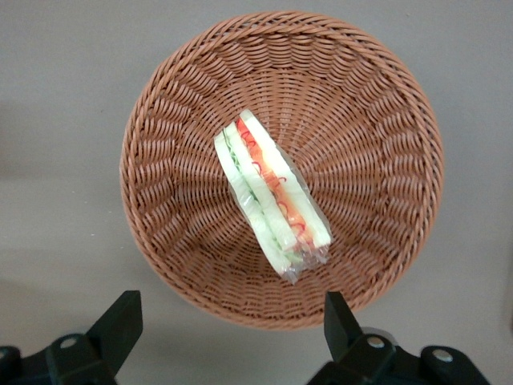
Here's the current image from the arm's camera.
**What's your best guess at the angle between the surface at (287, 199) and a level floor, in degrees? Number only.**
40

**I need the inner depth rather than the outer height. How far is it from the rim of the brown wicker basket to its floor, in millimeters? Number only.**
45

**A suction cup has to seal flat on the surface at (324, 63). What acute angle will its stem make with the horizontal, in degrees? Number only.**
25

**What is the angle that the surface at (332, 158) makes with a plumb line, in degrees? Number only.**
86

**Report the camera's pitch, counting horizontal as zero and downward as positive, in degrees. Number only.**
78

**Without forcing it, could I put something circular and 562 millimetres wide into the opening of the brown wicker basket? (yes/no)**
No

